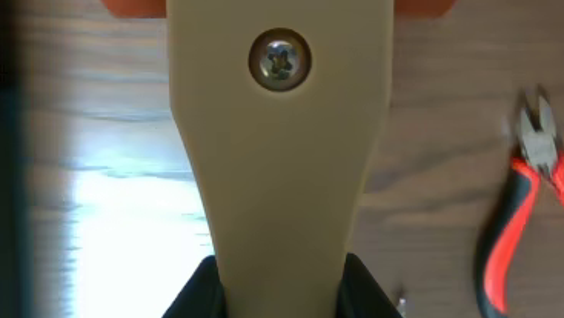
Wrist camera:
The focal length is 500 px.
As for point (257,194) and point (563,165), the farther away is point (563,165).
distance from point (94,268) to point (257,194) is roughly 18.1 cm
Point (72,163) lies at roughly 21.6 cm from the camera.
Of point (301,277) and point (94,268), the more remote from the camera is point (94,268).
